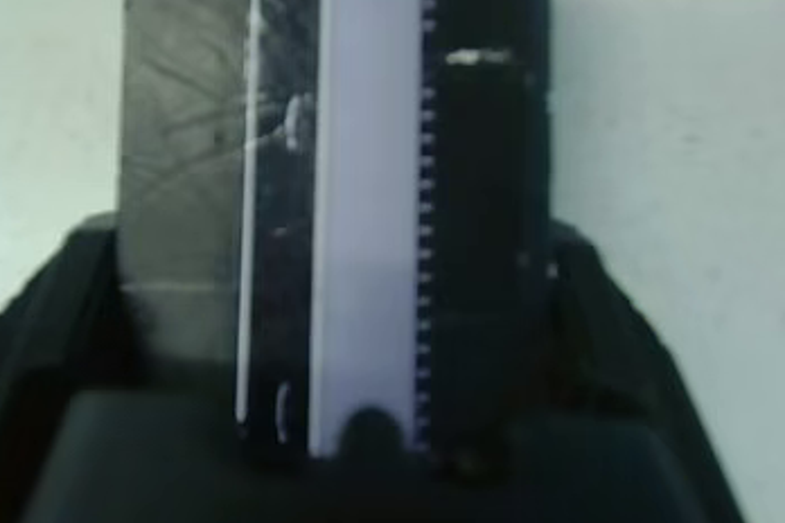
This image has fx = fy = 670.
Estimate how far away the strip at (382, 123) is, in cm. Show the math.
Physical size ≈ 1.4 cm
Opposite edges: (318, 122), (421, 124)
Size in pixels = √((421 - 318)² + (124 - 122)²) = 103 px
Distance = focal length × physical size / size in pixels = 670 × 1.4 / 103 = 9.1 cm
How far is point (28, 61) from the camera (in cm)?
11.8
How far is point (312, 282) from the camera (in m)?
0.085
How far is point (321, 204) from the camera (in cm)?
8.6
